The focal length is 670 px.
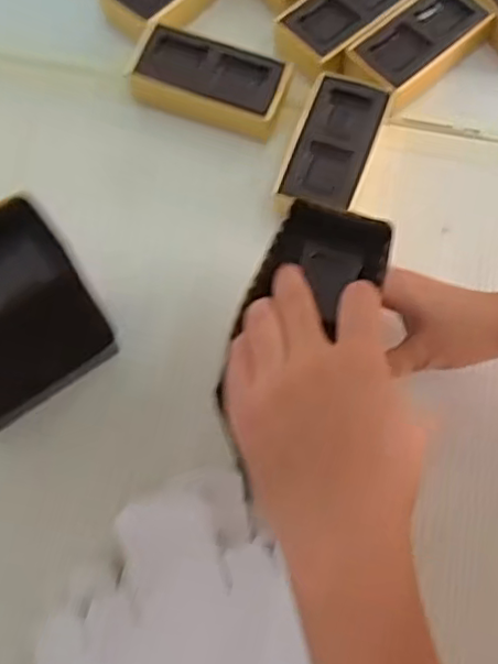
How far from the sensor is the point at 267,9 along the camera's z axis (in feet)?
1.912

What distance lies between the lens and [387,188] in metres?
0.526

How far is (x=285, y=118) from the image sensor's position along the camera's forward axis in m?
0.545

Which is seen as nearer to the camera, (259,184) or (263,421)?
(263,421)

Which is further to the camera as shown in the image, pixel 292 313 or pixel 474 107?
pixel 474 107

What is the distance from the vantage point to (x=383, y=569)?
0.795 feet

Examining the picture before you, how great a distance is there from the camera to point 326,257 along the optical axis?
343 mm

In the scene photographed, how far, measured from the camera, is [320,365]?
0.279m

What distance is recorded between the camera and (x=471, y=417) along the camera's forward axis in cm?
47.5

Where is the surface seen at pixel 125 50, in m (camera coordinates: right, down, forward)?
(-0.100, -0.230, 0.586)

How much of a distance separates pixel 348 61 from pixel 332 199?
0.122 meters

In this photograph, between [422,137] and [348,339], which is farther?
[422,137]

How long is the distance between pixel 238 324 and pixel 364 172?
263 millimetres

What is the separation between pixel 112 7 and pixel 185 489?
1.263 ft

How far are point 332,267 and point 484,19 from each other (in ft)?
1.083

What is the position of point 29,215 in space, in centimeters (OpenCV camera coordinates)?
(-11.8, -6.2, 38.3)

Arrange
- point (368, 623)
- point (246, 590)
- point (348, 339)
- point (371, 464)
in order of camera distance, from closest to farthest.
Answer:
point (368, 623), point (371, 464), point (348, 339), point (246, 590)

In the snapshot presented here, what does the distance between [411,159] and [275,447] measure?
0.348 meters

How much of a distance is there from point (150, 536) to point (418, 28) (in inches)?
17.30

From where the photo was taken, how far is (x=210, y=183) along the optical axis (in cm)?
55.1

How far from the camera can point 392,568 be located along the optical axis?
0.796 ft

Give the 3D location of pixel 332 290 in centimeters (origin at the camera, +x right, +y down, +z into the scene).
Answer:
(4.2, -2.1, 34.0)

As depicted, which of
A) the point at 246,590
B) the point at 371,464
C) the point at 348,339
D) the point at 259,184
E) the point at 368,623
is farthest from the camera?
the point at 259,184
